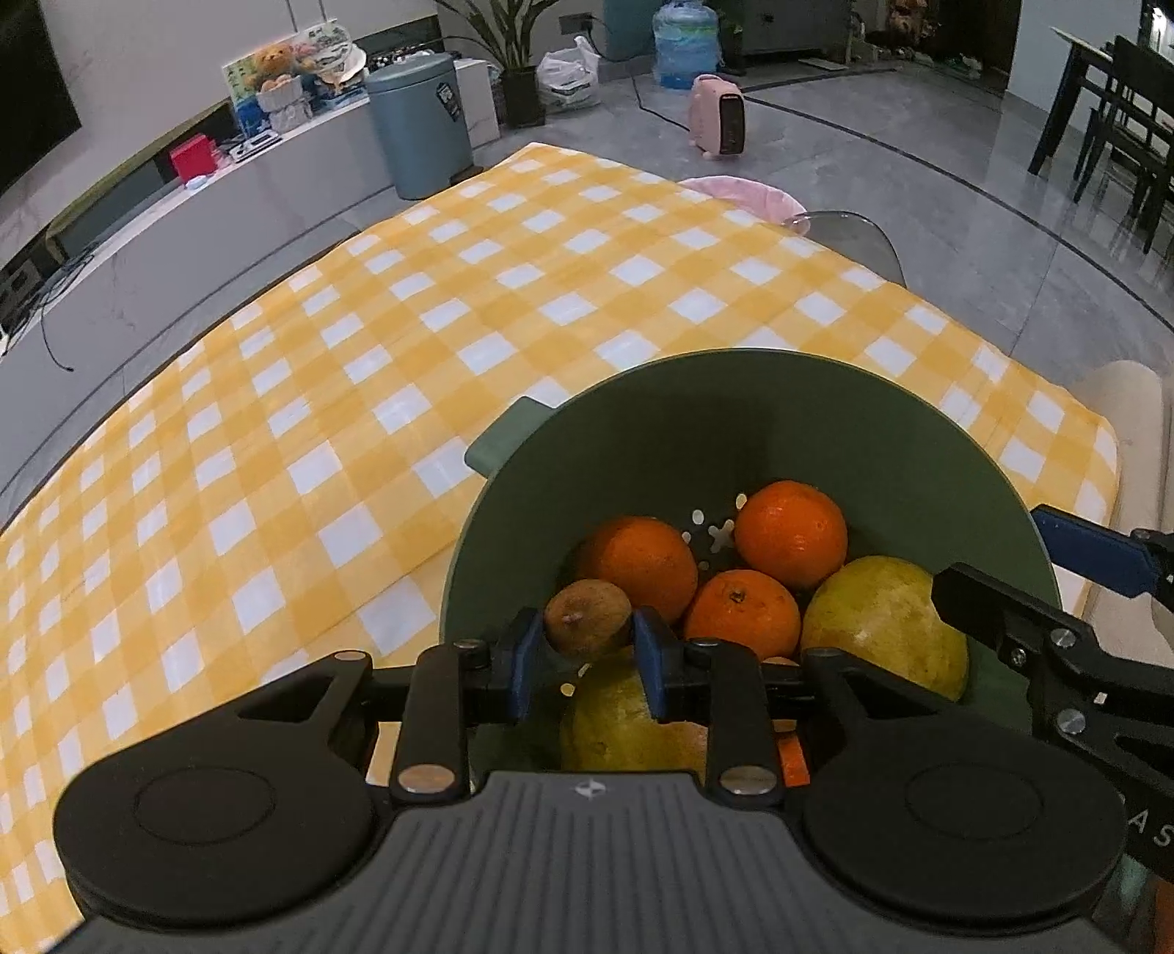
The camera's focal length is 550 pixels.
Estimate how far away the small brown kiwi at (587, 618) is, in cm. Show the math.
True size ≈ 2.2 cm
Opposite edges: (568, 585), (608, 652)
Size in pixels = √((608 - 568)² + (652 - 585)²) = 78 px
Depth = focal length · true size / size in pixels = 550 · 2.2 / 78 = 15.5 cm
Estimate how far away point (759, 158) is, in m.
1.347
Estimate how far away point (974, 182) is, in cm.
131.3
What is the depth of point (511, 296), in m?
0.358
